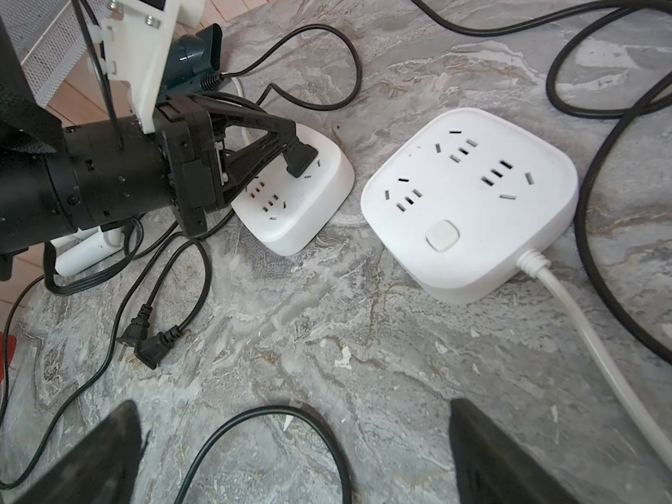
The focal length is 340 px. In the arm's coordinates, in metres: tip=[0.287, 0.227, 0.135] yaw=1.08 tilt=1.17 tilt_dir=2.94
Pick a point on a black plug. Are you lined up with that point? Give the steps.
Black plug: pixel (302, 164)
Going straight down, the gripper lands at: (427, 450)
Error right in the picture: about -0.049 m
Error up in the picture: about 0.183 m
Picture right, in the arm's axes = (cos(yaw), sin(yaw)) = (cos(1.08), sin(1.08)) = (0.471, 0.882)
Picture up, in the arm's axes = (-sin(yaw), cos(yaw)) = (-0.882, 0.471)
Move = error right * picture right + error up * picture up = -0.049 * (0.471, 0.882) + 0.183 * (-0.882, 0.471) = (-0.184, 0.043) m
New position = tip + move = (0.287, 0.227) + (-0.184, 0.043) = (0.103, 0.270) m
Length of the move = sqrt((-0.184)^2 + 0.043^2) = 0.189 m
Lined up (within 0.02 m)? 0.189 >= 0.02, so no
